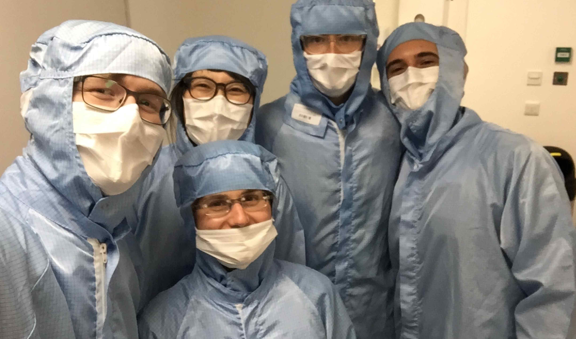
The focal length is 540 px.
Q: Can you tell how far the round black-framed glasses at (212, 88) is from the camera? In centimetres, please. Answer in a sentence.
A: The distance between the lens and the round black-framed glasses at (212, 88) is 108.4 centimetres.
Q: Between the person in blue cleanroom suit at (200, 130) and the white face mask at (114, 145), which is at greater depth? Answer in a sentence.
A: Comparing how far the person in blue cleanroom suit at (200, 130) and the white face mask at (114, 145) are from the camera, the farther is the person in blue cleanroom suit.
Q: The spot at (202, 214) and the spot at (295, 185): which of them is farther from the lens? Answer in a sentence.
A: Of the spot at (202, 214) and the spot at (295, 185), the more distant from the viewpoint is the spot at (295, 185).
Q: From where this photo was taken, how far away is the spot at (201, 200)? In centimetres, please. Answer in a sentence.
A: The spot at (201, 200) sits 96.0 centimetres from the camera.
Q: Could you estimate how far the spot at (46, 72) is from the camera? In centimetres, please. Answer in a sentence.
A: The spot at (46, 72) appears at a camera distance of 73.8 centimetres.
Q: Not the pixel distance, the real one: how far is the round black-framed glasses at (212, 88) from the person in blue cleanroom suit at (200, 130)? In centimetres, please. Reply in plain English.
A: Straight-line distance, the round black-framed glasses at (212, 88) to the person in blue cleanroom suit at (200, 130): 9.0 centimetres.
